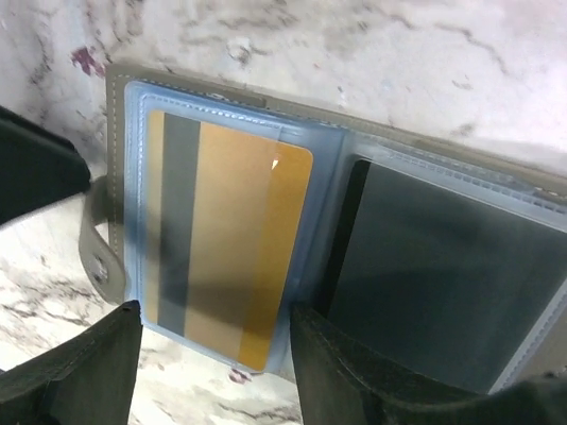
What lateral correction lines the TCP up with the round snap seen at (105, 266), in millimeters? left 40
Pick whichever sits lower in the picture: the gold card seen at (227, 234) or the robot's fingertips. The robot's fingertips
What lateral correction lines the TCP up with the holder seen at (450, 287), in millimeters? right 69
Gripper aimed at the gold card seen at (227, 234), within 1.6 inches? Yes
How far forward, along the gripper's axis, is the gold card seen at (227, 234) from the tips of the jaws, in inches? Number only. 0.5
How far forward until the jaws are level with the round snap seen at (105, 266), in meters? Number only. 0.016
